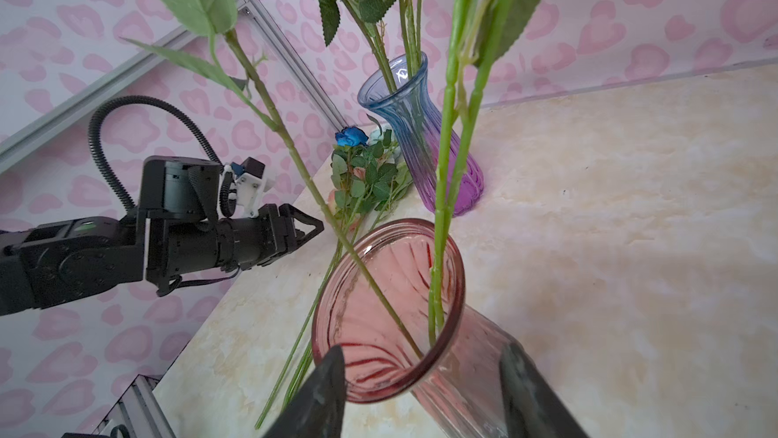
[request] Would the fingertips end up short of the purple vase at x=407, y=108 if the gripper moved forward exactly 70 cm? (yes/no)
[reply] No
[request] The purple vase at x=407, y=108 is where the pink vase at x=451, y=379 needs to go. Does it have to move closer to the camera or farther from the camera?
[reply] farther
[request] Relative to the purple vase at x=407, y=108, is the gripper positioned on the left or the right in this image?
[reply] right
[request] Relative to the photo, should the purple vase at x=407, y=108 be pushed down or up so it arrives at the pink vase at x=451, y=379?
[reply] down
